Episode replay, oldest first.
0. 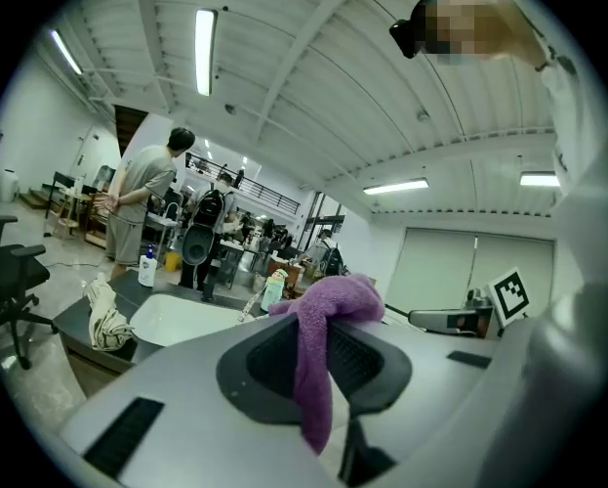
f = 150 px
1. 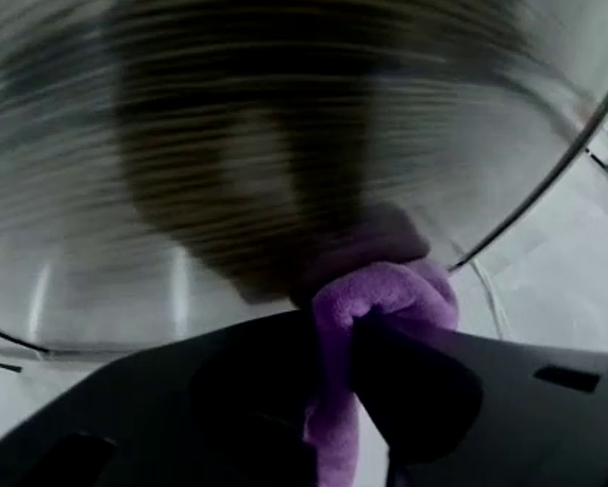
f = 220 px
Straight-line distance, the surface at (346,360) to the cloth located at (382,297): 0.03 metres.
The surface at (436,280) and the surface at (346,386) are 0.07 metres apart.
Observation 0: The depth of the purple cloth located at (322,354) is 0.09 metres.
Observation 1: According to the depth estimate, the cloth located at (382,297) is 0.09 metres from the camera.
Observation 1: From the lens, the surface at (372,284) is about 0.10 metres away.
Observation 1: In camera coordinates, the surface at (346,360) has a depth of 0.10 metres.
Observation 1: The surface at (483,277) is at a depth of 0.39 metres.
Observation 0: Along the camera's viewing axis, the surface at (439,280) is 2.51 metres out.
